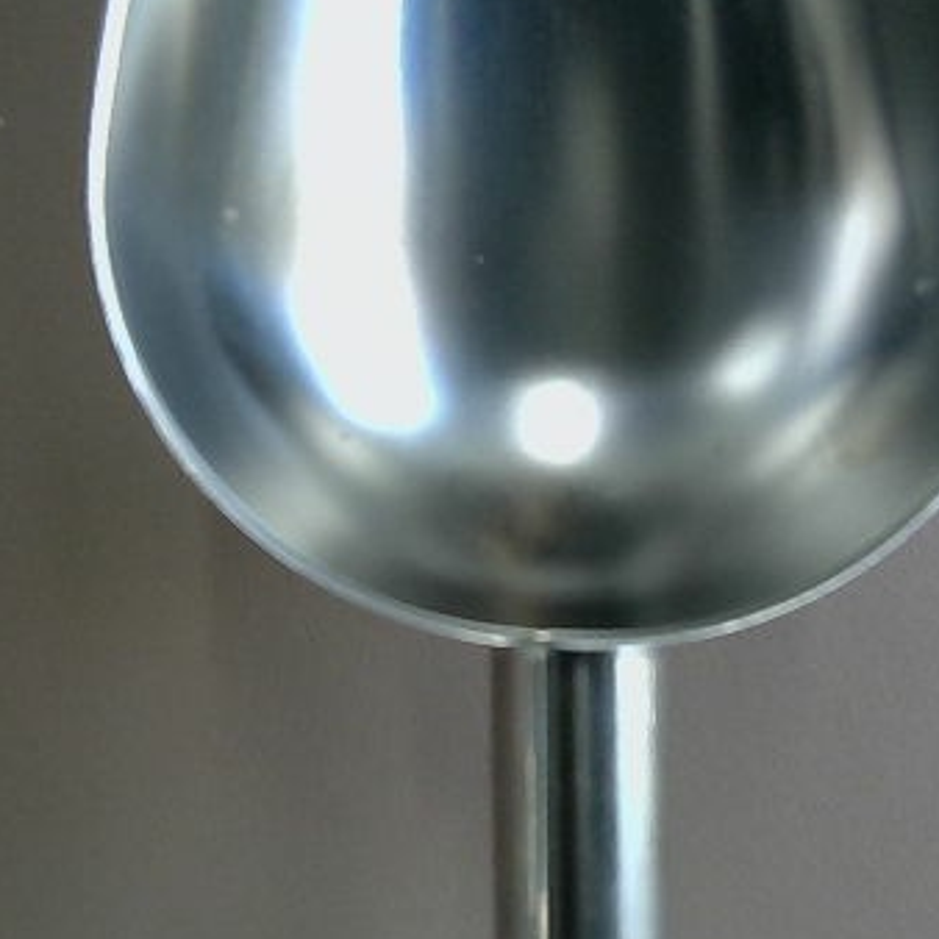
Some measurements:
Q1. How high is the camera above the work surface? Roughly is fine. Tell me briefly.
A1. The camera is 21 centimeters above the work surface.

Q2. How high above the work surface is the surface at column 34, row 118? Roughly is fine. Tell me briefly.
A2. The surface at column 34, row 118 is 0 centimeters above the work surface.

